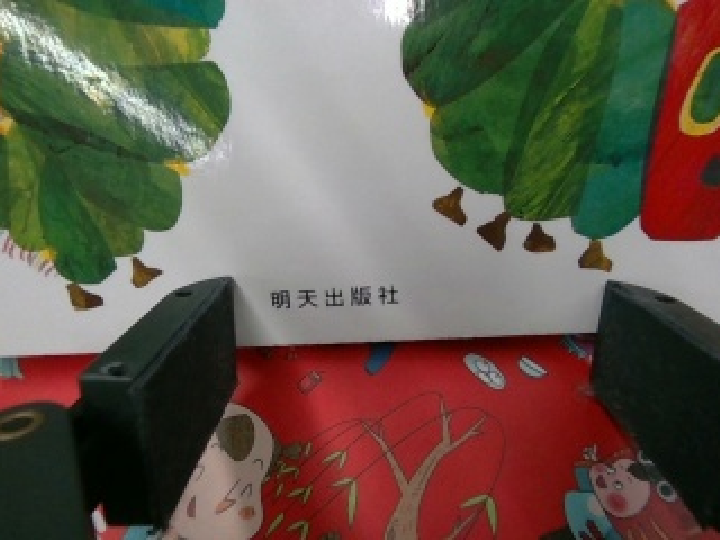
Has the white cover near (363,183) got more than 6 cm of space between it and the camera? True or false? True.
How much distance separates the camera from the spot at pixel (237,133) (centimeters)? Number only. 8.2
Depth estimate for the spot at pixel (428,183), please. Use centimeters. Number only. 8.3
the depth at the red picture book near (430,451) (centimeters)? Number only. 9.6
